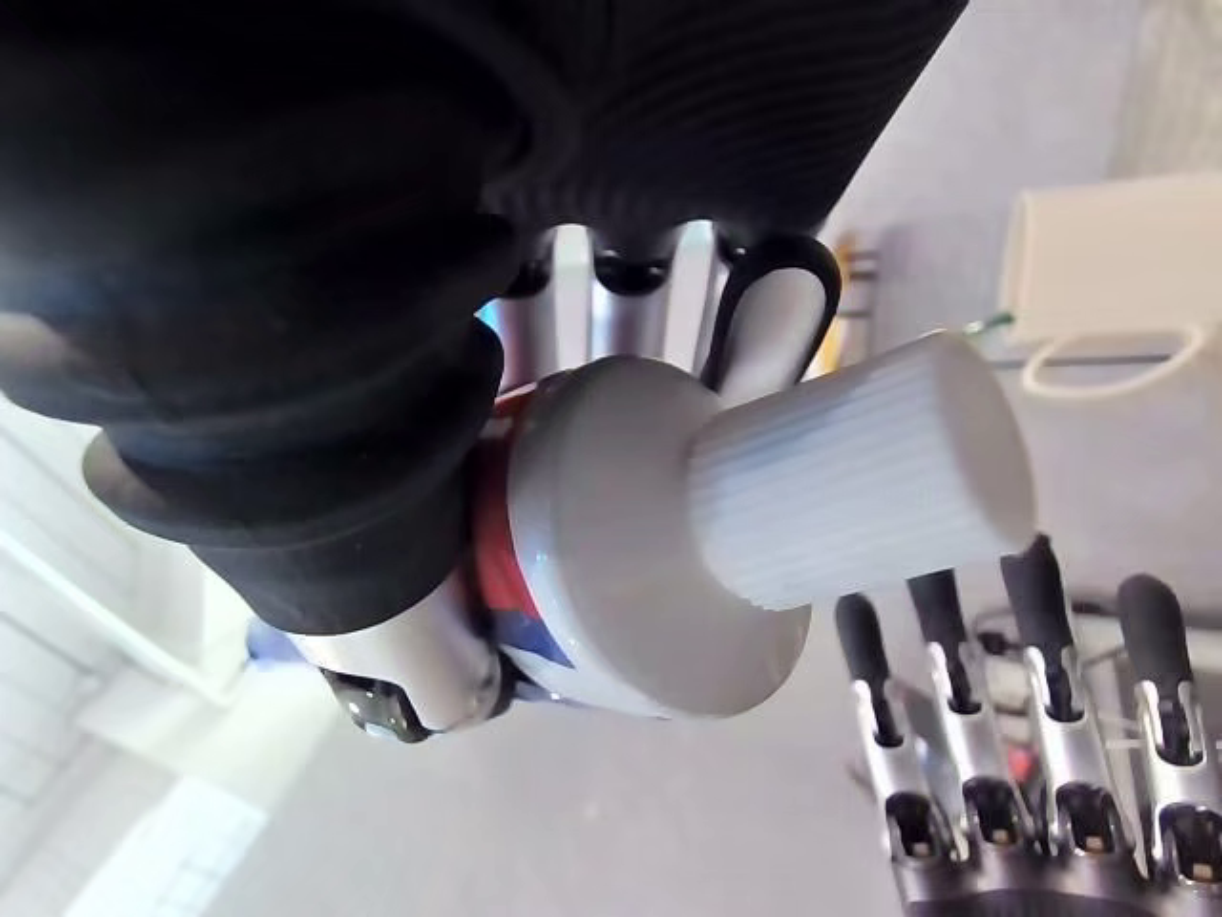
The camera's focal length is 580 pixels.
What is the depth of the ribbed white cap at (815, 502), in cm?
7.0
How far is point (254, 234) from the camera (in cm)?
4.0
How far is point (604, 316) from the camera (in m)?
0.117
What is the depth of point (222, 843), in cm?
133.1
